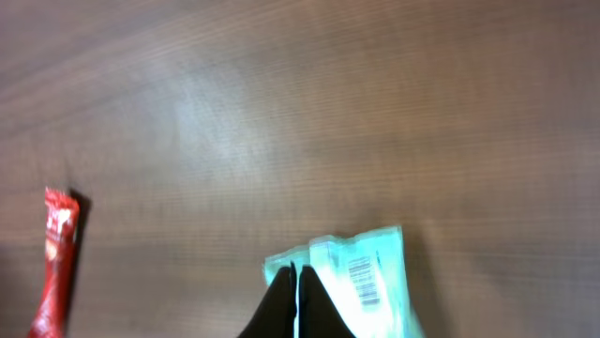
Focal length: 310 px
Operator: Give me the fingertip distance to the packet at (357, 263). In meters, please. Reply in plain English.
Robot: 0.070 m from the fingertips.
Operator: Along the gripper's pointing direction, would the red Nescafe stick sachet lie beyond a 0.2 m advance? Return a boolean.
Robot: False
Operator: Am I to the right of the red Nescafe stick sachet, meaning I should slide left? Return a boolean.
Robot: True
